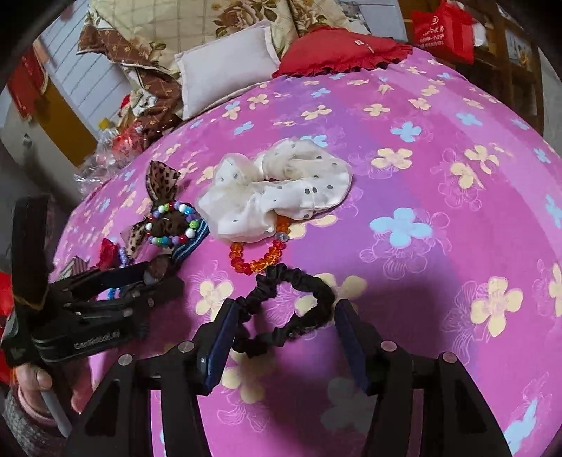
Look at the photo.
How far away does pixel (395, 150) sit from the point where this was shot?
The distance from the camera to pixel (395, 150) is 18.2 cm.
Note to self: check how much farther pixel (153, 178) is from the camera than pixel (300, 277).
The extra depth of pixel (153, 178) over pixel (300, 277) is 9.8 cm.
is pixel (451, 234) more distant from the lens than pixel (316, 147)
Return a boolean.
False
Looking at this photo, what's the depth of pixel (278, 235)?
The camera is separated from pixel (278, 235) by 16.7 cm.
